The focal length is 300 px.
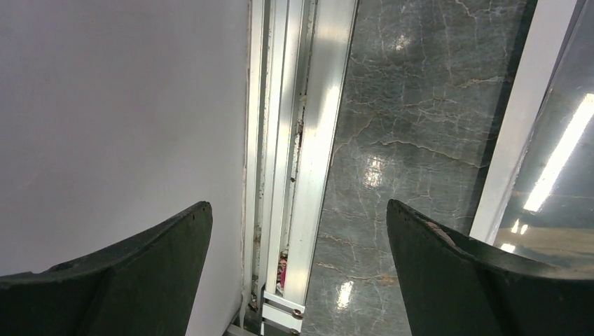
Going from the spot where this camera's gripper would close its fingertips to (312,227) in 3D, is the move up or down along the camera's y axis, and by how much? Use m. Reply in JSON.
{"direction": "down", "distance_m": 0.023}

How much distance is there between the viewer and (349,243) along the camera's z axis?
0.672 feet

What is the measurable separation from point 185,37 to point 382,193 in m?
0.141

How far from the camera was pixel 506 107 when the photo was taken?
0.457ft

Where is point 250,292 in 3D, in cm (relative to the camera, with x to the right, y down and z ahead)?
(-5.7, 13.7, 33.6)

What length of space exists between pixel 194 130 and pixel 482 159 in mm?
166

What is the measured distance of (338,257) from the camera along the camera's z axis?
21.3 centimetres

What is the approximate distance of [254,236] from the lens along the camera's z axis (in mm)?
307

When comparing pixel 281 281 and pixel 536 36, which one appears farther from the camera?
pixel 281 281

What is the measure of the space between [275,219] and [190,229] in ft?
0.428

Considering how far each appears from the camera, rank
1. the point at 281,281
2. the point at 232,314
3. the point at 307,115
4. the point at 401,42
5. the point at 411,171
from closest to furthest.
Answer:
the point at 401,42 < the point at 411,171 < the point at 307,115 < the point at 281,281 < the point at 232,314

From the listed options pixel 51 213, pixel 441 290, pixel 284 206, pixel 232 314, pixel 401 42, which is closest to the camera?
pixel 441 290

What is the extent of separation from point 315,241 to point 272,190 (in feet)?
0.214

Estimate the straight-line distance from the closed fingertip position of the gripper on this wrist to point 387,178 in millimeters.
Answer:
59

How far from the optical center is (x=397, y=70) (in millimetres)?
150

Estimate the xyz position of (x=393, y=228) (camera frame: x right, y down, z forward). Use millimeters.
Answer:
(42, 27, 137)

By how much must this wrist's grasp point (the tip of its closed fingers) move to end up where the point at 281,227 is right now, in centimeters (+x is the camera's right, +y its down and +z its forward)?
(-1.5, 2.8, 9.6)

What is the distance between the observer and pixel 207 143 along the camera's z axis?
0.210 metres

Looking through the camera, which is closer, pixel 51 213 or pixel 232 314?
pixel 51 213

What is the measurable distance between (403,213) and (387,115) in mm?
59

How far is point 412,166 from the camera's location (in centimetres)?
16.7

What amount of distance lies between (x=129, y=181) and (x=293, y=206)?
0.381 ft

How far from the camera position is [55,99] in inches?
4.29

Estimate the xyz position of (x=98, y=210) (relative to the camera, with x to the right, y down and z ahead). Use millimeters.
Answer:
(-94, 19, 139)

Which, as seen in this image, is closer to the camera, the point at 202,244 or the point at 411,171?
the point at 202,244

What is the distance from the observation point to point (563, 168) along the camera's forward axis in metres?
0.141

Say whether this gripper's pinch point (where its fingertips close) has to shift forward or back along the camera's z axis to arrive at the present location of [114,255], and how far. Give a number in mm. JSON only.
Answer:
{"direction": "back", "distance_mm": 67}
